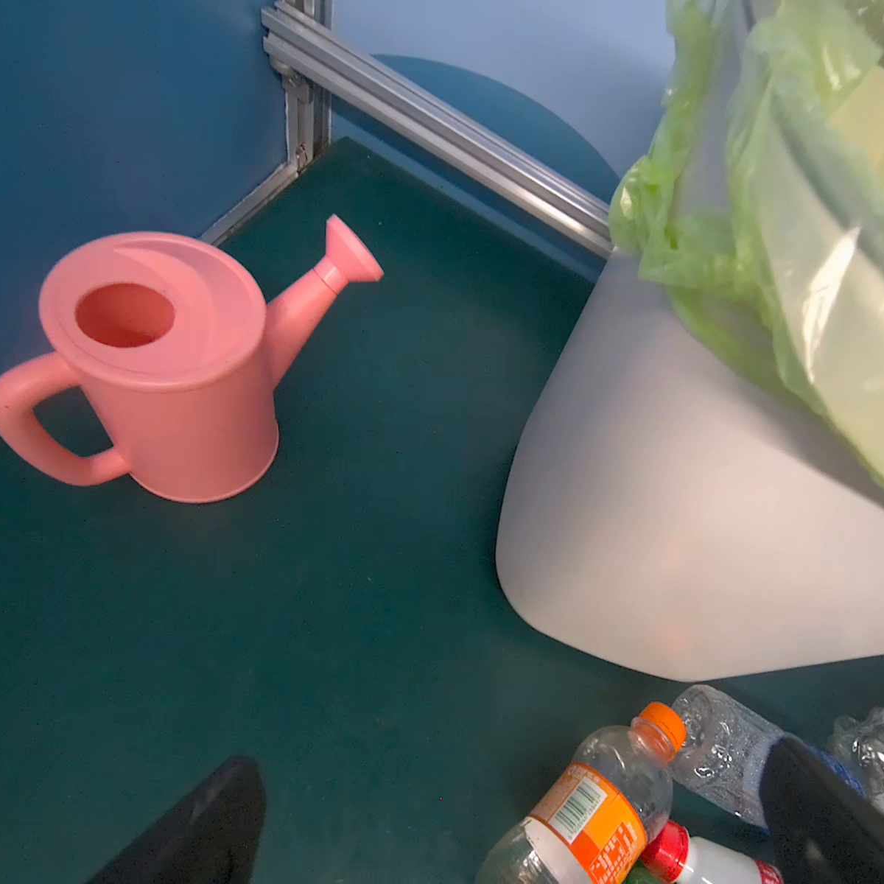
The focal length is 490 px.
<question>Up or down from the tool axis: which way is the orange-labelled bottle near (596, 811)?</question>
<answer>Move down.</answer>
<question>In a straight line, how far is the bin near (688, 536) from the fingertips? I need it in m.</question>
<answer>approx 0.131 m</answer>
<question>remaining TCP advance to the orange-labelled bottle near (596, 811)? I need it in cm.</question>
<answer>Estimated 10.6 cm.</answer>
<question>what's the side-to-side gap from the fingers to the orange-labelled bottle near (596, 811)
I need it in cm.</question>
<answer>Estimate: 5.3 cm right.</answer>
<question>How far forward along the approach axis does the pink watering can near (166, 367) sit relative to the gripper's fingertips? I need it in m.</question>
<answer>About 0.173 m along the axis.</answer>
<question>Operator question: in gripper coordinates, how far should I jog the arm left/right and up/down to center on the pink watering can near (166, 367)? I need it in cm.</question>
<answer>It's 15.6 cm left and 3.1 cm up in the gripper's frame.</answer>
